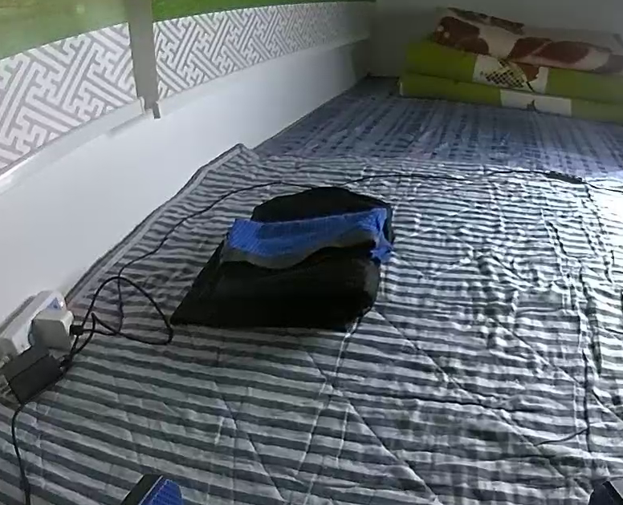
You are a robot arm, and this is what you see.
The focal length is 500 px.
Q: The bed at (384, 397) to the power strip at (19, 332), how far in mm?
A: 474 millimetres
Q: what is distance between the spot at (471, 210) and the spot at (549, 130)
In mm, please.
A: 714 millimetres
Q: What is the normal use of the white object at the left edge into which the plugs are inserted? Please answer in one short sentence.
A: It is normally used to supply electricity to plugged-in devices.
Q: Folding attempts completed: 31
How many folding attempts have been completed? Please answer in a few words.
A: 31 folding attempts
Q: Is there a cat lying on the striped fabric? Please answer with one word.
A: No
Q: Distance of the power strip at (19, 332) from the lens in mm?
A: 566 millimetres
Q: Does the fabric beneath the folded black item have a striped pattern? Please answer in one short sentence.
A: Yes, the fabric beneath it is striped.
